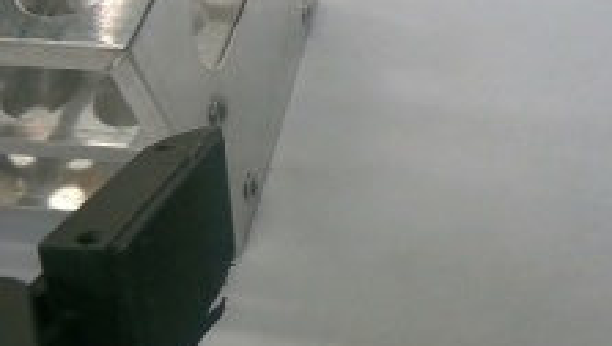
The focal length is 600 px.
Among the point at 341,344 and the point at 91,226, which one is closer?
the point at 91,226

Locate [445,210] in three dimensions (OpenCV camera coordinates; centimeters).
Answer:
(3.9, 1.0, 16.1)

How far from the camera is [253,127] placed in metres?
0.165

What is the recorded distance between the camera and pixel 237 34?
0.150 m

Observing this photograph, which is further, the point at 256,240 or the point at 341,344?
the point at 256,240

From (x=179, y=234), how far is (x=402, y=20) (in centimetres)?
14.3

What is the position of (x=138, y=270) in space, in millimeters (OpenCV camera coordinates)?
(-19, 12, 75)

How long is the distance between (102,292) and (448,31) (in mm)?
157

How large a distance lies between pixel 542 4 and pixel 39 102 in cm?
15.8

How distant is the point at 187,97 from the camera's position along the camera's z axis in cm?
12.2

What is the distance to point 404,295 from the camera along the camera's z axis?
149mm

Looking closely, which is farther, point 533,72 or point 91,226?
point 533,72

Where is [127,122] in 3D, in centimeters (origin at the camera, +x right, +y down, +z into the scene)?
(-3.6, -1.1, 13.2)

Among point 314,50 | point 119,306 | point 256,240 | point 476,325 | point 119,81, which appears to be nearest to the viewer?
point 119,306

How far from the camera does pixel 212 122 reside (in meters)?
0.140

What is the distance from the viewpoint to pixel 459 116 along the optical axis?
17.8 centimetres

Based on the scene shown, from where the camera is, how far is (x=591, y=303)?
0.451 ft

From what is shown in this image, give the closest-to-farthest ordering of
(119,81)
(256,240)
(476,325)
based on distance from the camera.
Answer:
(119,81) < (476,325) < (256,240)

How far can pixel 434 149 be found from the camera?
6.79 inches

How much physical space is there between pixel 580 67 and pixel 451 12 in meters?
0.049

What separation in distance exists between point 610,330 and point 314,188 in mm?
87

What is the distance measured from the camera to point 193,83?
128 millimetres
